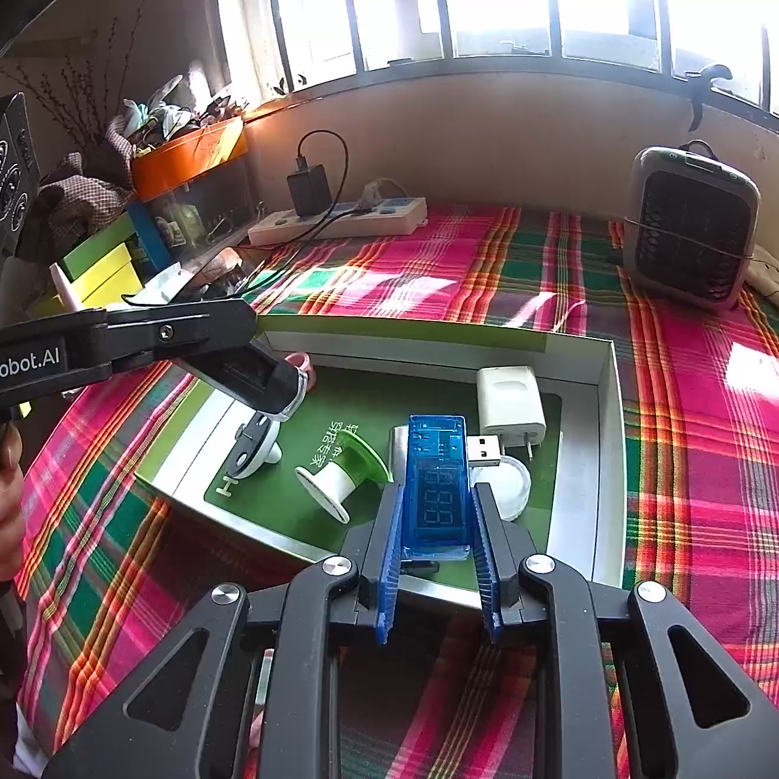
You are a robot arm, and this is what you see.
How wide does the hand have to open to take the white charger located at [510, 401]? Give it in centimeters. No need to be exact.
Around 3 centimeters, I'd say.

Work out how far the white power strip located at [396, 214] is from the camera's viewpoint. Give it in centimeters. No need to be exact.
Close to 39 centimeters.

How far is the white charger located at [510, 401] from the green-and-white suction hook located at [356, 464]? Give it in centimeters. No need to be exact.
roughly 8 centimeters

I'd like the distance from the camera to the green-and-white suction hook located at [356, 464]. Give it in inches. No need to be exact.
I'd estimate 6 inches.

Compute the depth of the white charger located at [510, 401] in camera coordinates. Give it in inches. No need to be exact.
The camera is 7 inches from the white charger located at [510, 401].

